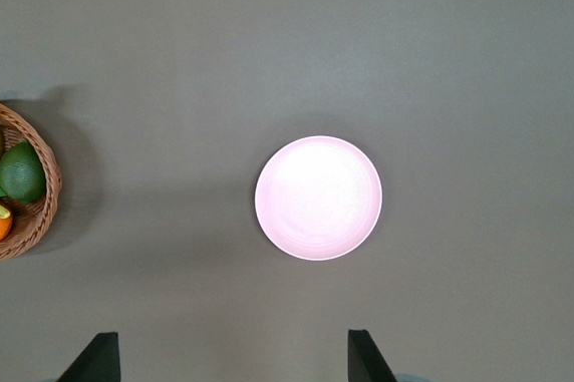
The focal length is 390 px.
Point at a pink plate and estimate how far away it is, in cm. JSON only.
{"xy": [317, 198], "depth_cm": 61.7}
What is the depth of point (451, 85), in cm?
58.9
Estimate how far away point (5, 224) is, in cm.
58.6
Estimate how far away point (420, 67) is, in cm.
58.5
